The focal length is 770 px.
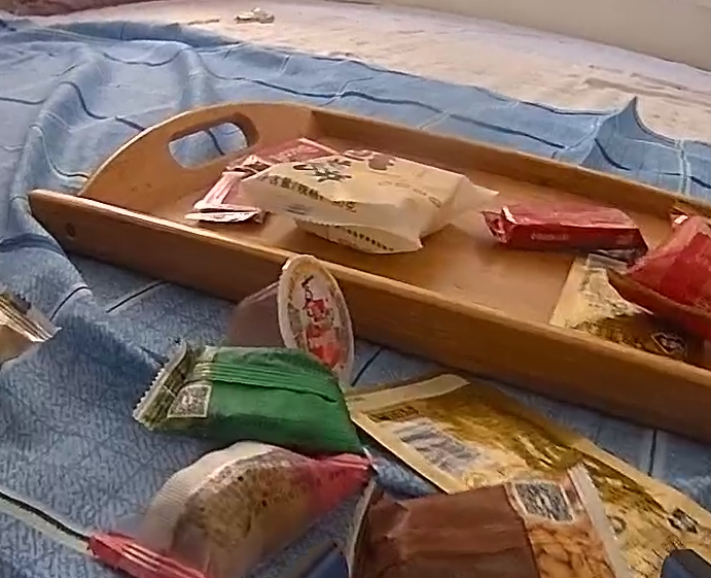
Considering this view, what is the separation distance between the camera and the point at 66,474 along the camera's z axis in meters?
0.21

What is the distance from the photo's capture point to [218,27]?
1.18 meters

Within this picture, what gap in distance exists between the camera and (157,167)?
1.320 feet

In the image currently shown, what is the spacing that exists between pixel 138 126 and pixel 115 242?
0.24 m

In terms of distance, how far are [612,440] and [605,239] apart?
0.15 metres

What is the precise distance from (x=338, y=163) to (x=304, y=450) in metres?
0.21

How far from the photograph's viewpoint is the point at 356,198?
342mm

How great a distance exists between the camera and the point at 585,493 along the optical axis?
194 mm

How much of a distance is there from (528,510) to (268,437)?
0.07 m

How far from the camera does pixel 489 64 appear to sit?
1050 millimetres

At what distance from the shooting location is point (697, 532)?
197mm

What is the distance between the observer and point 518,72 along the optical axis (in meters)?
1.02

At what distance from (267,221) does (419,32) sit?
102.2 cm

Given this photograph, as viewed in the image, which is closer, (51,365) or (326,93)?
(51,365)

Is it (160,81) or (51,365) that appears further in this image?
(160,81)

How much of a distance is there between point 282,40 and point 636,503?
970 millimetres

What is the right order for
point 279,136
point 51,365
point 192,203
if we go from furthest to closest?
point 279,136 > point 192,203 > point 51,365

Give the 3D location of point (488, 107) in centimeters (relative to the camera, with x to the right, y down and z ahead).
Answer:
(11.9, -17.1, 69.9)

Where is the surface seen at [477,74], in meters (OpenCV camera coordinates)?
(0.147, -0.274, 0.944)

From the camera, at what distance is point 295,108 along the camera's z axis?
1.726 feet

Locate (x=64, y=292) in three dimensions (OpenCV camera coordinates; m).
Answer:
(-0.110, -0.001, 0.275)

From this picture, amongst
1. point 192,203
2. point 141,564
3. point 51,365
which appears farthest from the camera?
point 192,203

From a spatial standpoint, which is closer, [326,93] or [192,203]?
[192,203]
